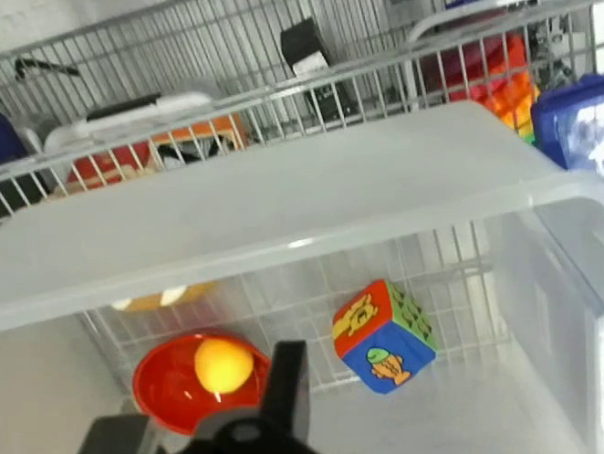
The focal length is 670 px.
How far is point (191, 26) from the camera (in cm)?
134.1
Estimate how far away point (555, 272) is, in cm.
57.3
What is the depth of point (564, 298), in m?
0.563
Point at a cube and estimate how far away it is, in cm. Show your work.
Pixel: (383, 334)
Edges: (350, 300), (417, 372)
Apparent span = √((417 - 350)² + (372 - 300)²) = 98 px
True span ≈ 10.9 cm
Depth = focal length · true span / apparent span = 670 · 10.9 / 98 = 74.5 cm
